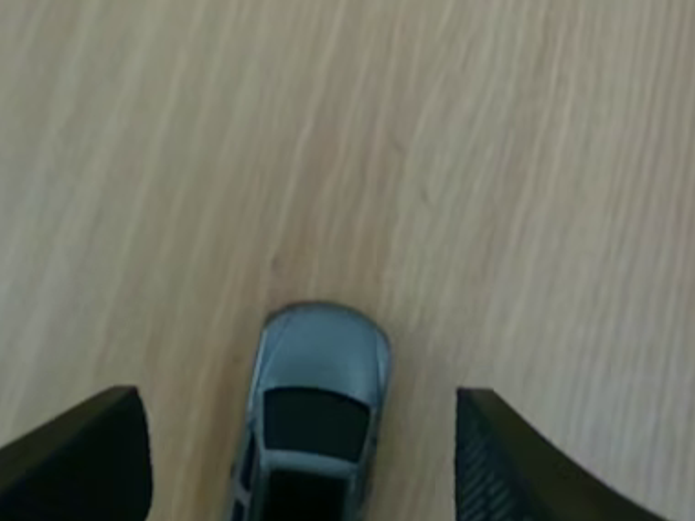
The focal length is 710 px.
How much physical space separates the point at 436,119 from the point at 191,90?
56 millimetres

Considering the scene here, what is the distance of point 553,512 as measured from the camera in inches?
3.02

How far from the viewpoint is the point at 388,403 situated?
0.500 ft

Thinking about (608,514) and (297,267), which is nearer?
(608,514)

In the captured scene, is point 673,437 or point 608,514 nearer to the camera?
point 608,514

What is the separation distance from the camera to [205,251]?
154 mm

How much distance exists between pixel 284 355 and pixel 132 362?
35 mm

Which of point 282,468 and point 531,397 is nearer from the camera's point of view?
point 282,468

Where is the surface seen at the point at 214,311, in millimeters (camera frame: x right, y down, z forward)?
(-28, 11, 152)

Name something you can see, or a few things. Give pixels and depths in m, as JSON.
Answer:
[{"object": "car", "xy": [302, 499], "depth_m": 0.128}]

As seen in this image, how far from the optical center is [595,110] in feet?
0.540

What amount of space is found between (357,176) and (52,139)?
6.6 cm

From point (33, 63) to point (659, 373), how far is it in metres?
0.155

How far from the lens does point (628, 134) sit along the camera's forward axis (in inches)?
6.47

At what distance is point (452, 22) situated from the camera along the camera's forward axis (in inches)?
6.48

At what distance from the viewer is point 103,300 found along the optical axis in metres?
0.151

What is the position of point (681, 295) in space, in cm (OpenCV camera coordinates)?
(7.7, 0.8, 16.0)

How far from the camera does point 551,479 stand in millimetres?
86
